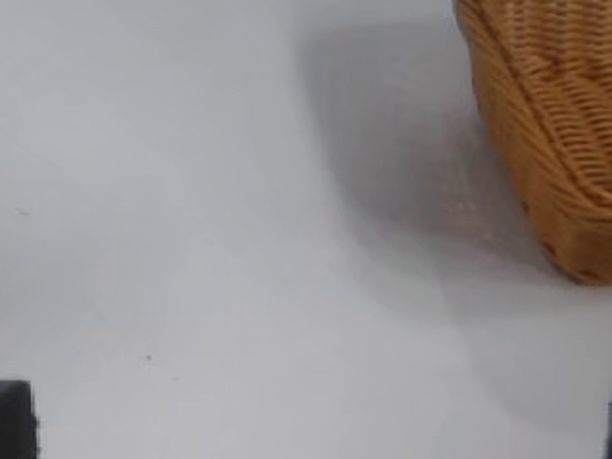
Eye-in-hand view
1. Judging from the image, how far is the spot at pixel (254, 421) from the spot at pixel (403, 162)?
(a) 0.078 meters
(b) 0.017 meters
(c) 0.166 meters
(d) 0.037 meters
(c)
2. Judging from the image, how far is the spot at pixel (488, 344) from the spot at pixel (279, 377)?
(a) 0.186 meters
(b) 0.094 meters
(b)
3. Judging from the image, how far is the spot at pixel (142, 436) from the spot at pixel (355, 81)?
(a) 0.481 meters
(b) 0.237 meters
(b)
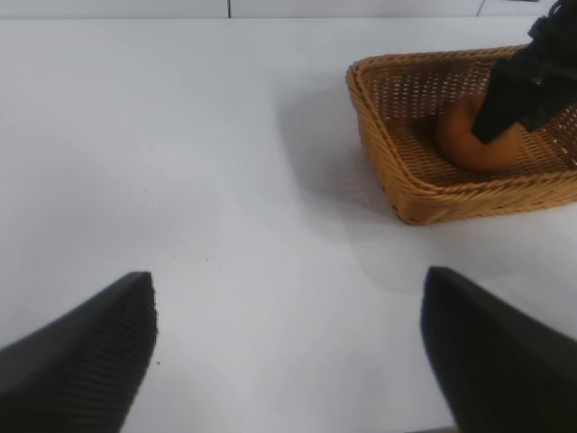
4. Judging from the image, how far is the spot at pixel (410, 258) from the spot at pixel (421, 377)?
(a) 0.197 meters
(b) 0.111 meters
(b)
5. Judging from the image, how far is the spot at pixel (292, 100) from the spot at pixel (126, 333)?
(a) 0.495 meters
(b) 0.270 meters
(a)
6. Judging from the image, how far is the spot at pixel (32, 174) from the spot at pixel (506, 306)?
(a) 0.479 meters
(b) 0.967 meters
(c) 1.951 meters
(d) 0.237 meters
(a)
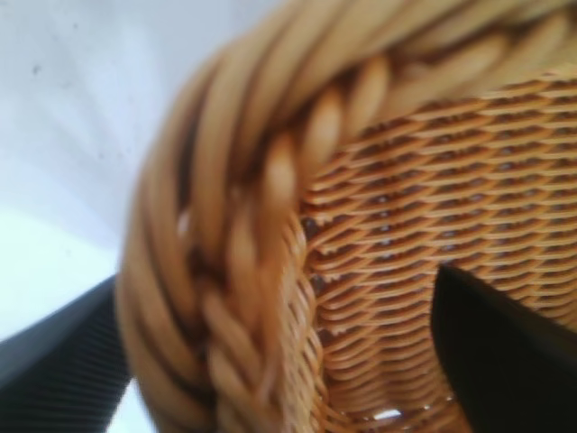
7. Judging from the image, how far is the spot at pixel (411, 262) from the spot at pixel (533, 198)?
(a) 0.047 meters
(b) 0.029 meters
(a)
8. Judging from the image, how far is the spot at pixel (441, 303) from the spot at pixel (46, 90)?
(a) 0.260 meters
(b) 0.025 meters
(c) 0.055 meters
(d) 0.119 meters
(d)
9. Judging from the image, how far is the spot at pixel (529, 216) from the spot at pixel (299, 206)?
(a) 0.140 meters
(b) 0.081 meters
(b)
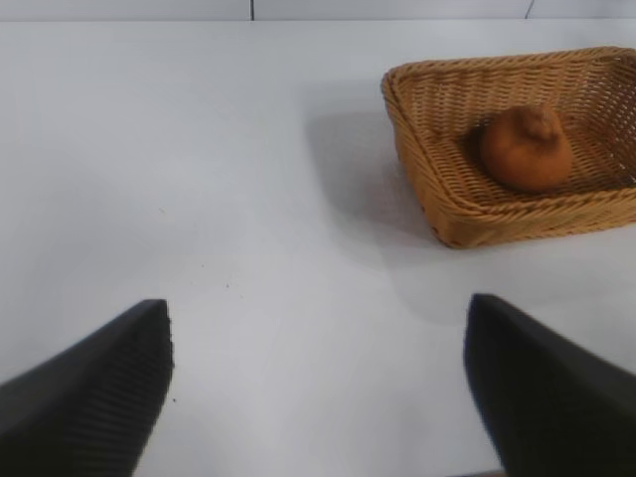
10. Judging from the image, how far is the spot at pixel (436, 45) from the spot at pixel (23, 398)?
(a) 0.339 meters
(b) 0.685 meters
(b)
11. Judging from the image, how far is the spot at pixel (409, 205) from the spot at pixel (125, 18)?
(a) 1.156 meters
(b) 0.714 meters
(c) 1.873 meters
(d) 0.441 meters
(d)
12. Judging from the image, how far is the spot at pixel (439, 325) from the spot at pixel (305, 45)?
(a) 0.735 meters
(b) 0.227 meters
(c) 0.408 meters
(c)
